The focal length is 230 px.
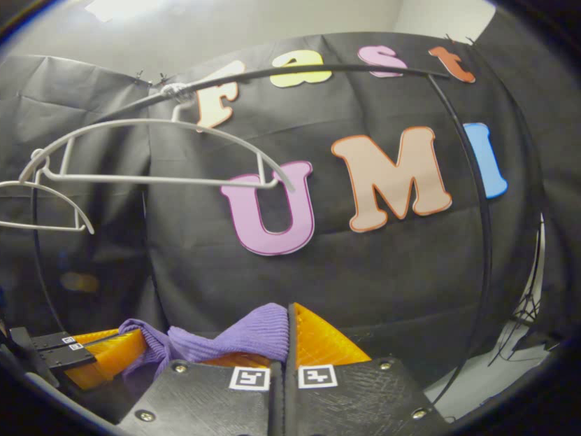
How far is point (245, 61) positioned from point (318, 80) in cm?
37.5

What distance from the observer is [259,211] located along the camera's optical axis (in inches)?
26.00

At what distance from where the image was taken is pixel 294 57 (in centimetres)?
69.3

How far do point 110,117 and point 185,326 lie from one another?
716 mm

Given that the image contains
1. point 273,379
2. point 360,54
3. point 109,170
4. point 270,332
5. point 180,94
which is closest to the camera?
point 273,379

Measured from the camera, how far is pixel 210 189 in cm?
68.7

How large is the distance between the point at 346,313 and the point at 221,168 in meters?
0.647

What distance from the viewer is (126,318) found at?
0.518m

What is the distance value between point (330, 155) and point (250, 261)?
1.391ft

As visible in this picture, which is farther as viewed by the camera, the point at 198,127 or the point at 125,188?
the point at 125,188

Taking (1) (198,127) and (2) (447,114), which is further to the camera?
(2) (447,114)

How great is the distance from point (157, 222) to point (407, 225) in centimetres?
79.5

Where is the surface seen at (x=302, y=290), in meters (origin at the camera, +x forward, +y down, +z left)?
(0.611, 0.237, -0.035)

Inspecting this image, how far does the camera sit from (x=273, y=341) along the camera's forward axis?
96 millimetres

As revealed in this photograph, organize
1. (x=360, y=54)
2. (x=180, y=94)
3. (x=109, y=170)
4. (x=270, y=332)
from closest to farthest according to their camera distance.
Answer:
(x=270, y=332)
(x=180, y=94)
(x=109, y=170)
(x=360, y=54)

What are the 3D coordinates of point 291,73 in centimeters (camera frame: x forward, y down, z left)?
(28.4, -25.9, -0.5)

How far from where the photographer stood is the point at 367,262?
591mm

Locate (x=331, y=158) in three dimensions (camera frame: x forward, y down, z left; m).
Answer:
(0.618, -0.194, -0.121)

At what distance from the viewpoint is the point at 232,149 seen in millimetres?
695

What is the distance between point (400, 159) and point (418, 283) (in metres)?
0.414

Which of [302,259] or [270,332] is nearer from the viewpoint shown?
[270,332]

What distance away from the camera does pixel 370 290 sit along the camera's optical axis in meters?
0.580

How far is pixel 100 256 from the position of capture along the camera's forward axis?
19.97 inches
